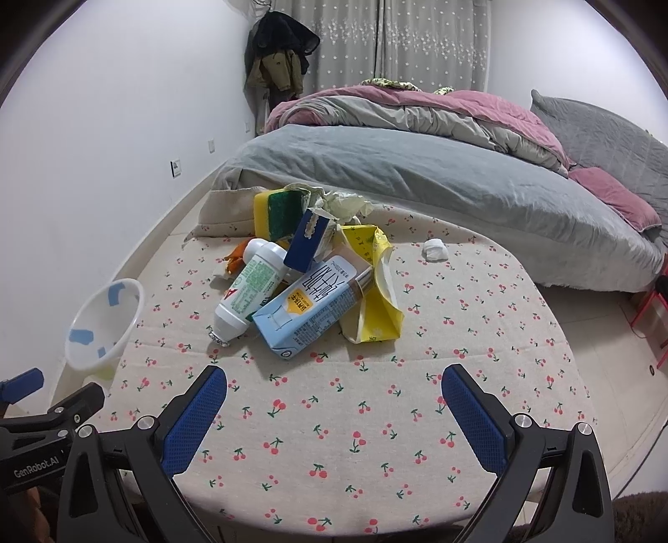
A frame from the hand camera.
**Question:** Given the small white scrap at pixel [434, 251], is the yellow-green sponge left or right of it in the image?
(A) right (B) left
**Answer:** B

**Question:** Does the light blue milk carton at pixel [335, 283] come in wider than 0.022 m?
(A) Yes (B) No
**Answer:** A

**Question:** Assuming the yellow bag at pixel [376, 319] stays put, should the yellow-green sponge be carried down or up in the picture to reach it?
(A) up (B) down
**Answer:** B

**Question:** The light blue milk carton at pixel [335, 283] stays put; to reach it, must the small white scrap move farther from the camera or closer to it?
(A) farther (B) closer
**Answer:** B

